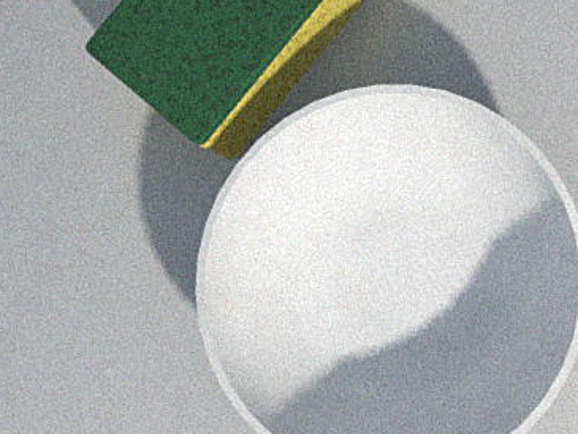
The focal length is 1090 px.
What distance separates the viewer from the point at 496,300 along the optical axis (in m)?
0.392

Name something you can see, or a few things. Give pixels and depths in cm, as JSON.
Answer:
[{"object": "bowl", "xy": [393, 285], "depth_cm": 40.3}, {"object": "sponge", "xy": [233, 11], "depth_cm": 39.2}]

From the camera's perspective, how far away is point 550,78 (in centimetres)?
39.9

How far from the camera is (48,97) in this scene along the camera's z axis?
0.453 m

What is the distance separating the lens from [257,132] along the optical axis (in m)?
0.427

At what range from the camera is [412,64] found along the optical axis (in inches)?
16.28

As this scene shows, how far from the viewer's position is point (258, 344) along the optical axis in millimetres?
397

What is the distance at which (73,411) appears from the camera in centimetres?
43.5

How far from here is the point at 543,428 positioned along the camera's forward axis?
1.269 ft
